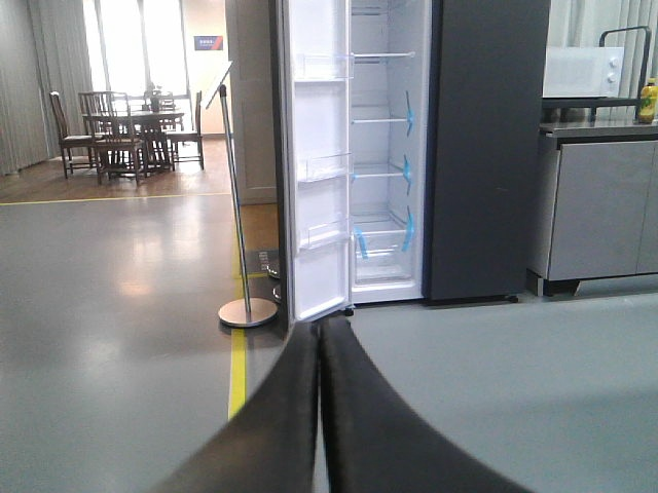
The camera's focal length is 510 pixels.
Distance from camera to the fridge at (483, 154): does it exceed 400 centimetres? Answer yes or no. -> No.
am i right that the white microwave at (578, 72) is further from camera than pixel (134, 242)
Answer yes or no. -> No.
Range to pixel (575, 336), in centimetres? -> 205.3 centimetres.
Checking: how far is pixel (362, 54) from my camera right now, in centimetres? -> 236.3 centimetres.
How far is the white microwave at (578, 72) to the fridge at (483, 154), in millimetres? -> 726 millimetres.
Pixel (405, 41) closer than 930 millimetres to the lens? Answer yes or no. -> No.
